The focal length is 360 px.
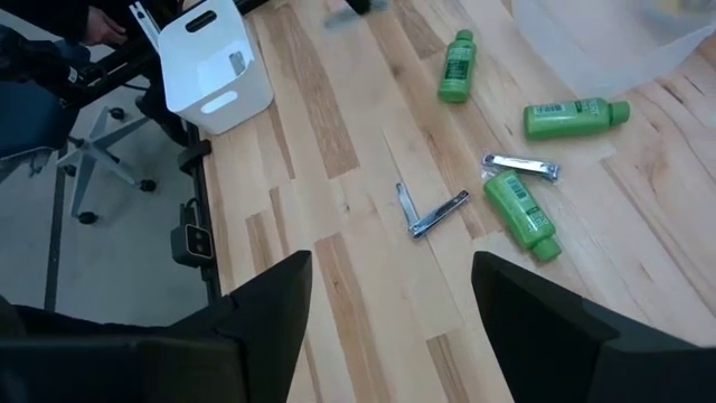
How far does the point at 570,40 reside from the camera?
440 mm

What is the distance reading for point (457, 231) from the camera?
408 mm

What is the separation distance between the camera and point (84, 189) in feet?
6.044

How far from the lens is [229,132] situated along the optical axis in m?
0.576

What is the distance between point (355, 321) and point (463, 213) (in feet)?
0.569

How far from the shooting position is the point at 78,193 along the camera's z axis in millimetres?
1815

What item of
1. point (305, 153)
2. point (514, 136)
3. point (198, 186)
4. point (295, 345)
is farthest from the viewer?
point (198, 186)

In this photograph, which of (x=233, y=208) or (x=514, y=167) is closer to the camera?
(x=514, y=167)

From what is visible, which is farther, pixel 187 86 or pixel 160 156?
pixel 160 156

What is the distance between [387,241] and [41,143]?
4.990 feet

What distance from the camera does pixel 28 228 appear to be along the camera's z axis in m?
1.958

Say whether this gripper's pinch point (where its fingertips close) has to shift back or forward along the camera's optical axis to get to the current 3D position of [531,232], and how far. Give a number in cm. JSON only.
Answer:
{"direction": "forward", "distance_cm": 24.9}

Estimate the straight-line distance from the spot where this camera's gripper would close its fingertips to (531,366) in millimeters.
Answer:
45

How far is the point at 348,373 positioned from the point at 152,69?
67.5cm

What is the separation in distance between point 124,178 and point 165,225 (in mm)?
354

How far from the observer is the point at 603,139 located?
1.286ft

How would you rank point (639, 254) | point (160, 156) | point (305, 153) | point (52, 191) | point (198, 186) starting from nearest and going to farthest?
point (639, 254), point (305, 153), point (198, 186), point (160, 156), point (52, 191)

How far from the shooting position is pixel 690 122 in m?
0.371

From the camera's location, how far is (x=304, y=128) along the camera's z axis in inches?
20.87

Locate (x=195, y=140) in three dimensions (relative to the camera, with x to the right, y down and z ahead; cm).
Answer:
(-26.6, -10.3, 59.0)

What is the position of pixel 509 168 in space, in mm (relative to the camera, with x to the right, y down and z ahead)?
(170, -40, 408)

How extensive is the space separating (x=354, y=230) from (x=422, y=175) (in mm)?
107

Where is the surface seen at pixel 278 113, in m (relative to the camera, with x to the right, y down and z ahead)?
(-0.124, -0.138, 0.557)

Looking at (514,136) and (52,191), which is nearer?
(514,136)

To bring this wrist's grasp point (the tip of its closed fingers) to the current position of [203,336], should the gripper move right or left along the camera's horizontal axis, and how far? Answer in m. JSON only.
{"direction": "left", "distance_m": 0.036}

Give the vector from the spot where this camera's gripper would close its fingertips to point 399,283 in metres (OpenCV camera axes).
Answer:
(0.036, 0.071, 0.299)

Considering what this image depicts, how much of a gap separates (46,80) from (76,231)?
1.498 m
